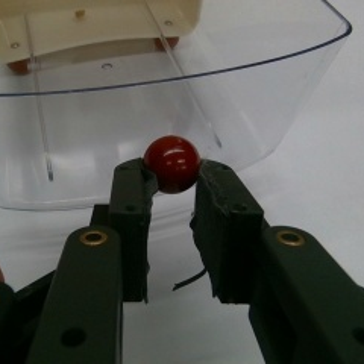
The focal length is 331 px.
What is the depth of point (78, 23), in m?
0.207
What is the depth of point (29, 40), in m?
0.195
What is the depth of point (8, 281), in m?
0.128
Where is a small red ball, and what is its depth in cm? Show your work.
Pixel: (172, 163)
Endpoints: (160, 139), (189, 187)
Span in pixels = sqrt((189 - 160)^2 + (187 - 139)^2) = 56 px
Real span ≈ 1.7 cm
Distance = focal length * real span / span in pixels = 331 * 1.7 / 56 = 10.0 cm
